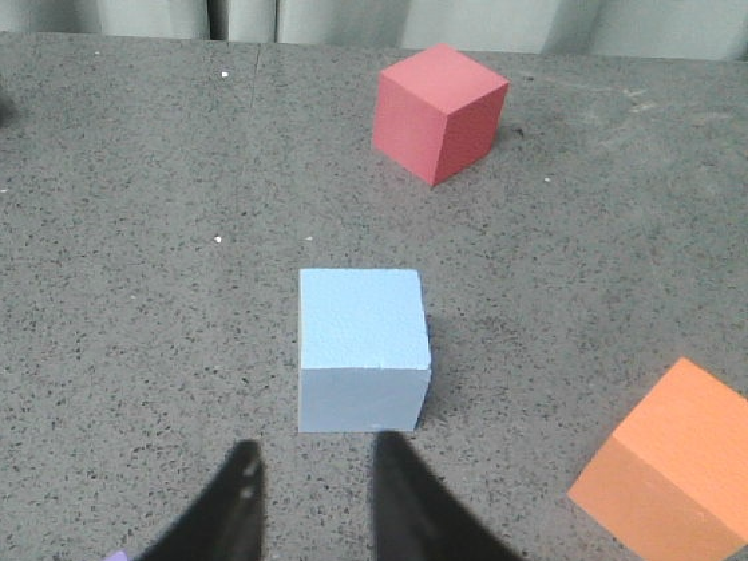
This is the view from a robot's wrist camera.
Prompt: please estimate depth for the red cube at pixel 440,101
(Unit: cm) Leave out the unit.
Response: 41.8

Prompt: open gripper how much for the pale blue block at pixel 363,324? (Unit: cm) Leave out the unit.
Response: 5.8

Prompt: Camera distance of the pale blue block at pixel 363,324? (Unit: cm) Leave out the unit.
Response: 30.5

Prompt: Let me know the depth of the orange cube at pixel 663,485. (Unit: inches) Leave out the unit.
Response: 10.4

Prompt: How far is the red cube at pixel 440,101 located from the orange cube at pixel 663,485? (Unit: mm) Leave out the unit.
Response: 260

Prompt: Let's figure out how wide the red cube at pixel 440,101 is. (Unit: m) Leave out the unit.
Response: 0.092

